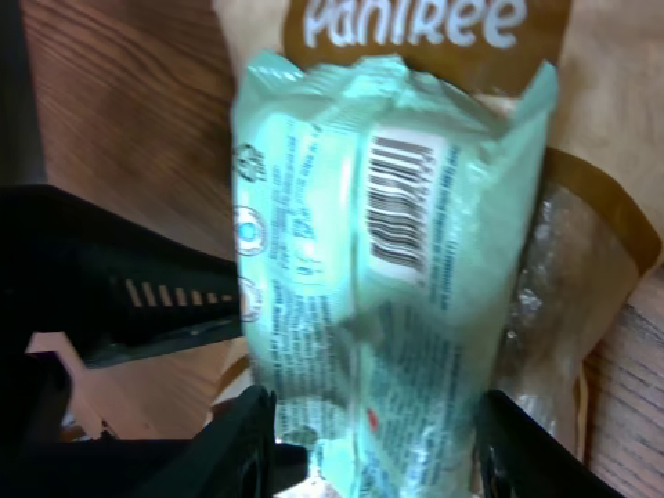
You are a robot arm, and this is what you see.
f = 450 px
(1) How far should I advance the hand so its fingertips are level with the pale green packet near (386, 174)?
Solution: 1.2 centimeters ahead.
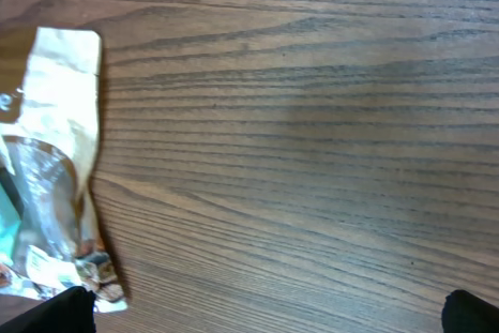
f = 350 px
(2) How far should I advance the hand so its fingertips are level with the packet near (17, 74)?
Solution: 16.1 centimeters ahead.
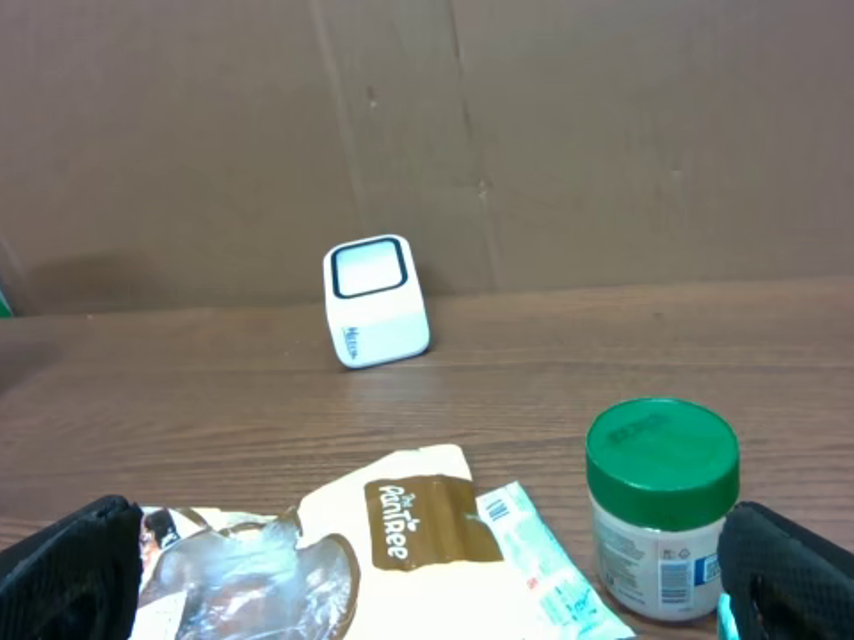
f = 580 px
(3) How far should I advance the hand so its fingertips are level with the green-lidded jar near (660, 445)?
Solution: 13.7 centimeters ahead.
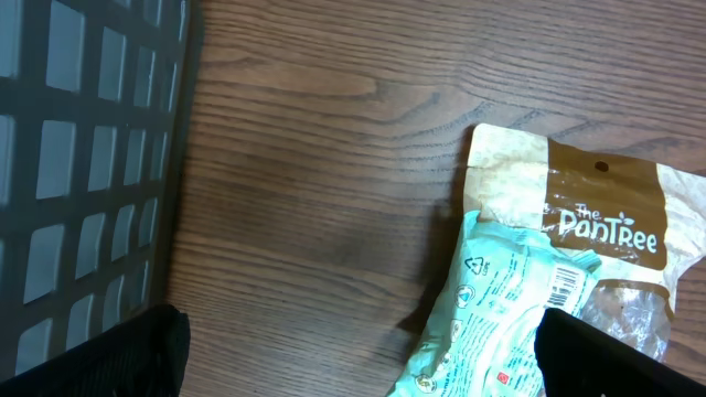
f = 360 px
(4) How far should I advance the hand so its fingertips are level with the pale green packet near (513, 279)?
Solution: 7.4 centimeters ahead.
